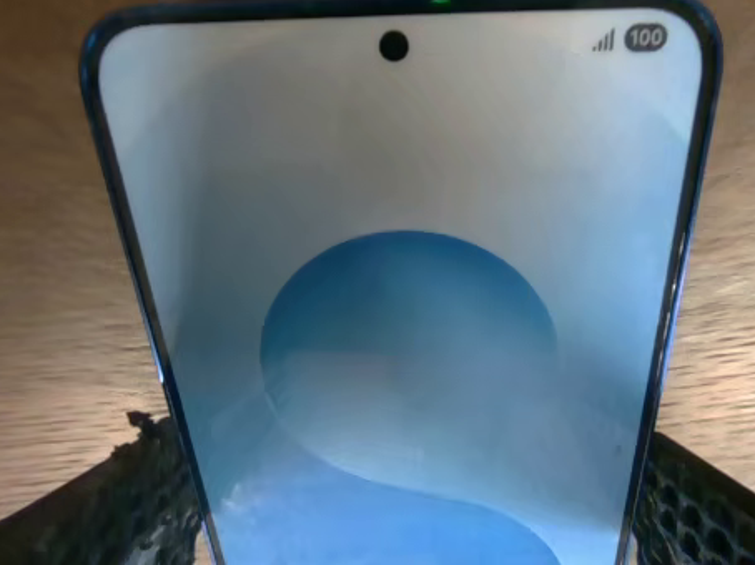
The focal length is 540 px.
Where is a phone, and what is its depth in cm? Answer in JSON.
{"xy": [403, 165], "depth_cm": 6.3}
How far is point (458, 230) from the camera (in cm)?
6.7
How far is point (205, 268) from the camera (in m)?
0.069
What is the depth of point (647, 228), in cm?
6.6
